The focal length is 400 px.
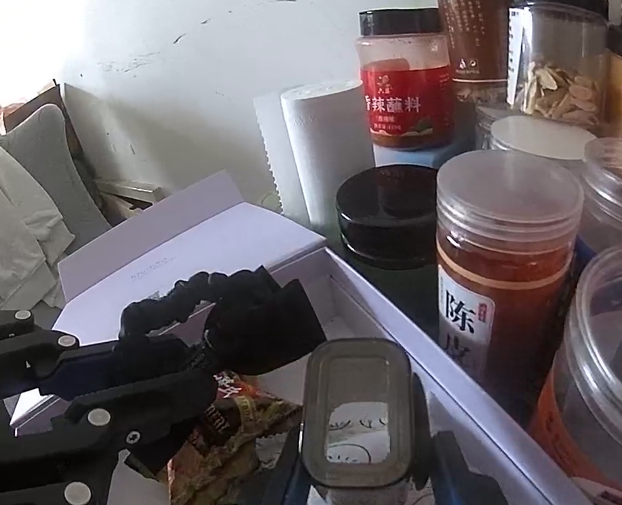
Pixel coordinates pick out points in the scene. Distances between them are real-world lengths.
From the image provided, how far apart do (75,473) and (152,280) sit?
212 millimetres

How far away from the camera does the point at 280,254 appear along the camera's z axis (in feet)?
0.759

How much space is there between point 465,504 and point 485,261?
92 mm

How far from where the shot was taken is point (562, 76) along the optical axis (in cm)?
17.2

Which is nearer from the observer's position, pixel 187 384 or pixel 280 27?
pixel 187 384

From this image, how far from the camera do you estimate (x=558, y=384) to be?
110mm

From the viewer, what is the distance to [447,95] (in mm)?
260

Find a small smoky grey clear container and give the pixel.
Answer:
(360, 424)

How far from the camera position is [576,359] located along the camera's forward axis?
0.313 feet

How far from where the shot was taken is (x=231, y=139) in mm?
533

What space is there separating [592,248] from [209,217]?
0.366 meters

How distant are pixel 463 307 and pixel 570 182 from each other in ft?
0.228

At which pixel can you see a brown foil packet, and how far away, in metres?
(222, 437), 0.154 metres

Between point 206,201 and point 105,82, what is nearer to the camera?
point 206,201

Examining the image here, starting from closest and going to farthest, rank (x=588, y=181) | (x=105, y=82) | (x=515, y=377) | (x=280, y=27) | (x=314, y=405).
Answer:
(x=314, y=405) < (x=588, y=181) < (x=515, y=377) < (x=280, y=27) < (x=105, y=82)

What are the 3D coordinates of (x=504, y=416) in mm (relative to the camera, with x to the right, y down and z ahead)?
(70, 58, 126)

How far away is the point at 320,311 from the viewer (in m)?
0.248

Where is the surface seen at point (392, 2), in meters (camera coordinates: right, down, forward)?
(0.057, -0.213, 0.286)

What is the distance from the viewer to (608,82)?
0.544 feet
